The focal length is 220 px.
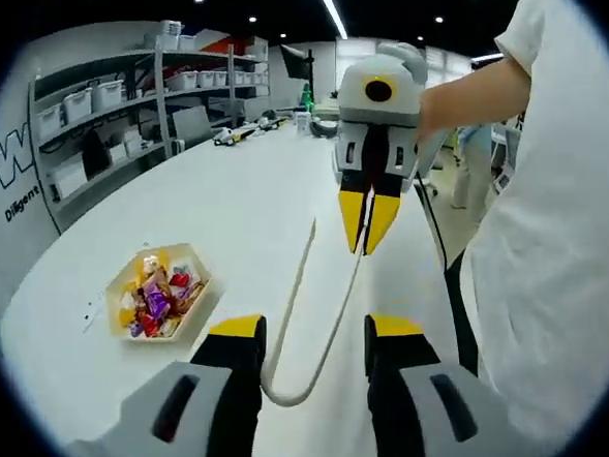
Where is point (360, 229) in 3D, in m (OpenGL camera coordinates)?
(0.044, -0.001, -0.169)

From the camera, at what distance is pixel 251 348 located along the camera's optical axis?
0.243 feet

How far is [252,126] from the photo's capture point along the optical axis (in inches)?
61.13

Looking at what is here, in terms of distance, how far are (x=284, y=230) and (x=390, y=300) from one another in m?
0.243

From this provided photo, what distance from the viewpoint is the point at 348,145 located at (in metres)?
0.192

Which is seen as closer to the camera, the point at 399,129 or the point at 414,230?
the point at 399,129

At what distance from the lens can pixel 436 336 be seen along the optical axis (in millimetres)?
225

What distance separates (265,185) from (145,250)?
0.378m

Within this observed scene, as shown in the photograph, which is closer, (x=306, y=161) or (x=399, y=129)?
(x=399, y=129)

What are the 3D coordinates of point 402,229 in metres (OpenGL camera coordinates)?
(0.204, -0.002, -0.423)

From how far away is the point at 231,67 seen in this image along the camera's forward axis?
2555mm

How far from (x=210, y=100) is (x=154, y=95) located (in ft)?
4.987

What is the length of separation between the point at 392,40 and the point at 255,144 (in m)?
5.301

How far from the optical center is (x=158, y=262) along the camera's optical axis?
0.324 meters

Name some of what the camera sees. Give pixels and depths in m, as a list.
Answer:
- white worktop (226, 201): 0.550 m

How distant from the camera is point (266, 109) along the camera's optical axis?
3021 mm

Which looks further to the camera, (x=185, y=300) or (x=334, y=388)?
(x=185, y=300)

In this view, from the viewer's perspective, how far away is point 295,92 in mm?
4112
